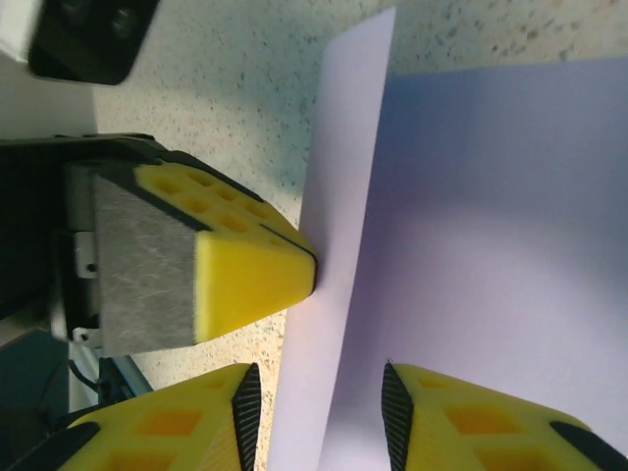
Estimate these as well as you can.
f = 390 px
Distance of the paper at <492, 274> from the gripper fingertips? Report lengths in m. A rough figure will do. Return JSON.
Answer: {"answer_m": 0.08}
